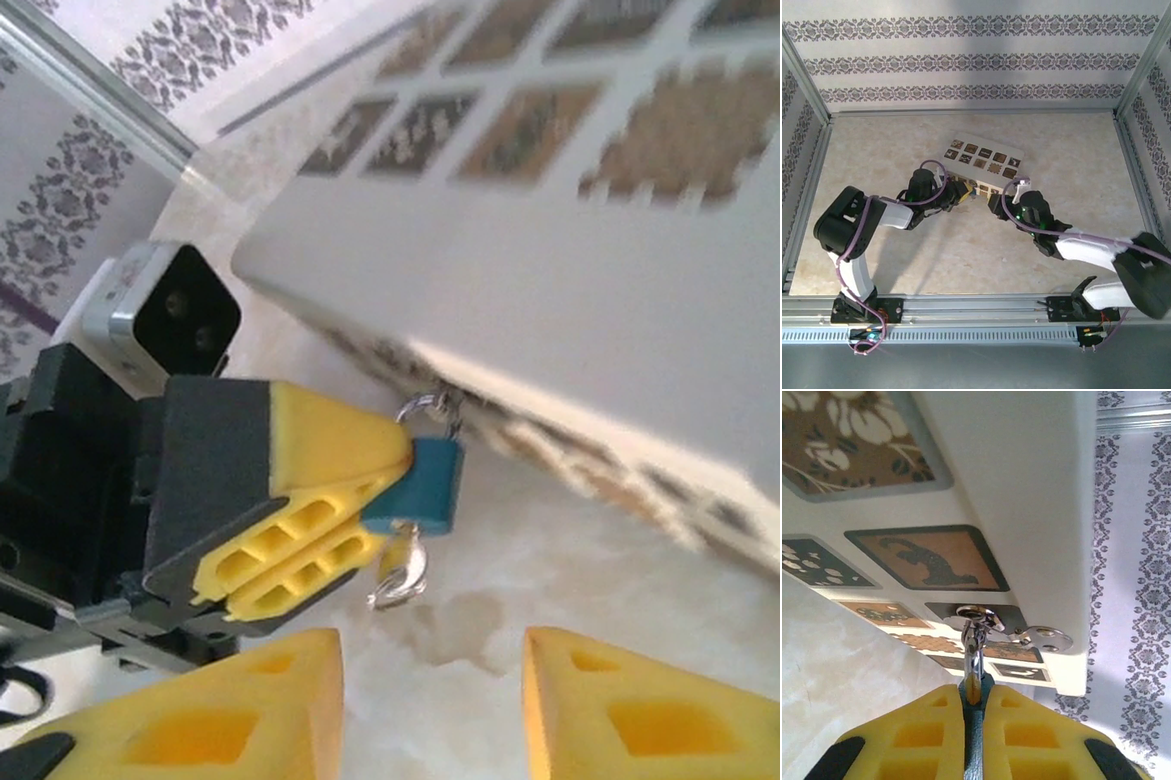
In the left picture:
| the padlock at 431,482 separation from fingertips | 8.4 centimeters |
